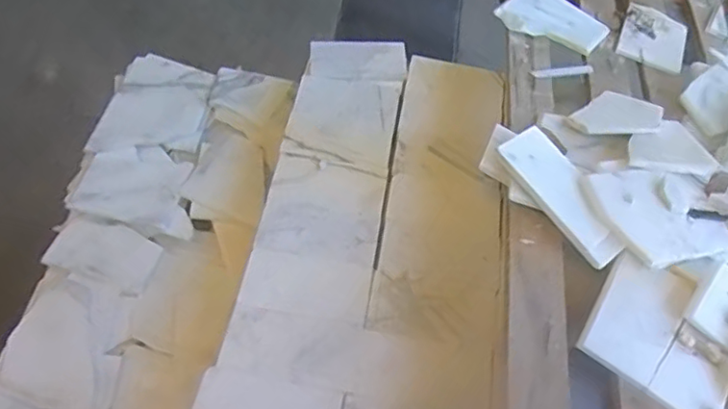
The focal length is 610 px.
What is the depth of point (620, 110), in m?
0.74
